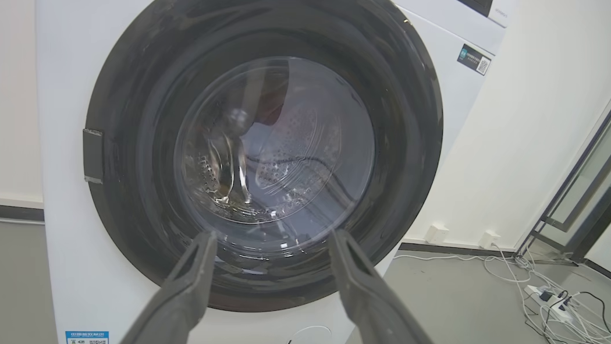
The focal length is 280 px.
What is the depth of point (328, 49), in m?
0.335
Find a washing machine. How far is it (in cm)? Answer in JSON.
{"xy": [252, 116], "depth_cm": 39.3}
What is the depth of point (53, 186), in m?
0.348
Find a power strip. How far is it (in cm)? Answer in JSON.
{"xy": [563, 315], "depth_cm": 99.1}
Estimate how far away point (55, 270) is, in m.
0.397
